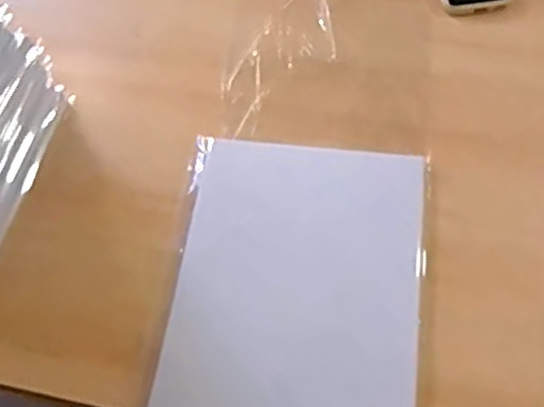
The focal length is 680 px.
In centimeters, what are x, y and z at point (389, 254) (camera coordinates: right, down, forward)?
(10.5, 4.4, 60.2)

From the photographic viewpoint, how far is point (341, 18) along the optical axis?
737 millimetres

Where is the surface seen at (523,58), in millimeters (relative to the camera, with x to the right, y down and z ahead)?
(270, -154, 689)

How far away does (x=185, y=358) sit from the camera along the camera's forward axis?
1.934ft

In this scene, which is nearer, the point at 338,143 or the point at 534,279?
the point at 534,279

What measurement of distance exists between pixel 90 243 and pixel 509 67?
453 mm

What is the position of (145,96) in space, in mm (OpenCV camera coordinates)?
(-131, -114, 722)

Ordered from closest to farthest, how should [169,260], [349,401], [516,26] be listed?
[349,401], [169,260], [516,26]

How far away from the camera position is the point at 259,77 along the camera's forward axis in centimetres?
71.2

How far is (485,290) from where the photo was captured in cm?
59.5

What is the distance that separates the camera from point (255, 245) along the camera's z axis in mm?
620

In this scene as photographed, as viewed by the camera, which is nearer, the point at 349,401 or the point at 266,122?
the point at 349,401

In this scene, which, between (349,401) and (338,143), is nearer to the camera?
(349,401)

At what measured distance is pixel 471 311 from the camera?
58.8cm

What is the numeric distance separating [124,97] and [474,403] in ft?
1.471

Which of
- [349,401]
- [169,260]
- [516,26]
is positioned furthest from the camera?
[516,26]

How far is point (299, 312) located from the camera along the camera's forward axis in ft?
1.959

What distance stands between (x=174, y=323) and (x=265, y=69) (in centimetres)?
27.8

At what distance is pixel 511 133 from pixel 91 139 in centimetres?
42.0

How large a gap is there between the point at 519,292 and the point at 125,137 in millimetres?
405

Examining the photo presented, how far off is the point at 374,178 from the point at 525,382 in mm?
217

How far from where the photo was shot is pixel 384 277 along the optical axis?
59.5 cm

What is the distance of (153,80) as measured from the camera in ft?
2.401
